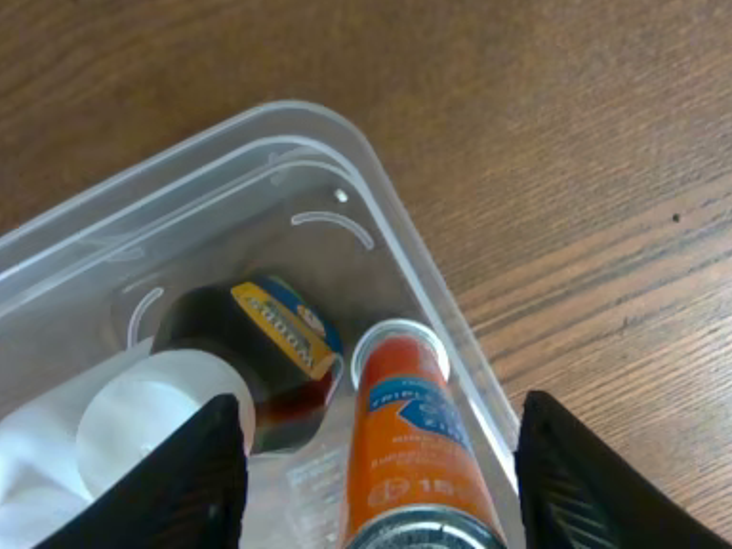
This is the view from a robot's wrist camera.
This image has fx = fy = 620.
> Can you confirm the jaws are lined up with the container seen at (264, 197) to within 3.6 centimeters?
No
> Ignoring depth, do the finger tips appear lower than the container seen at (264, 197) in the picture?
Yes.
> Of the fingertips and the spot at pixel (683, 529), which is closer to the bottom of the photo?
The spot at pixel (683, 529) is nearer the bottom of the photo than the fingertips.
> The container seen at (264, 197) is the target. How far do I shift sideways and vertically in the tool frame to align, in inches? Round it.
You'd move 2 inches left and 1 inch down.
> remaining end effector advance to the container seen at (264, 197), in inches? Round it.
Something like 5 inches.
